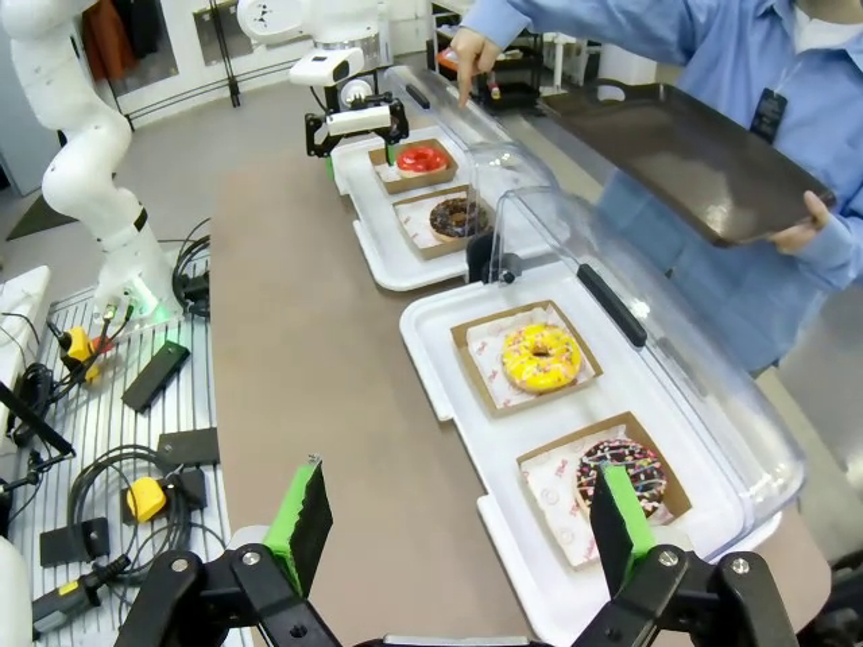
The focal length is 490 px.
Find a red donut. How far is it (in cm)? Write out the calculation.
Pixel: (418, 161)
Edge pixels: (398, 165), (443, 155)
Apparent size = sqrt((443 - 398)**2 + (165 - 155)**2) = 46 px
Actual size ~ 8.4 cm
Distance = focal length * actual size / apparent size = 490 * 8.4 / 46 = 89.5 cm
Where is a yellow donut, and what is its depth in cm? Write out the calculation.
Pixel: (541, 353)
Edge pixels: (503, 358), (580, 358)
Apparent size = 580 - 503 = 77 px
Actual size ~ 9.0 cm
Distance = focal length * actual size / apparent size = 490 * 9.0 / 77 = 57.3 cm
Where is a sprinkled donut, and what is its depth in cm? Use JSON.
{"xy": [625, 452], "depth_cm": 45.7}
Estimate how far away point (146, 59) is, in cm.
313.6
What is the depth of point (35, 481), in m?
0.584
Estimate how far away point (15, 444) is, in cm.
67.3
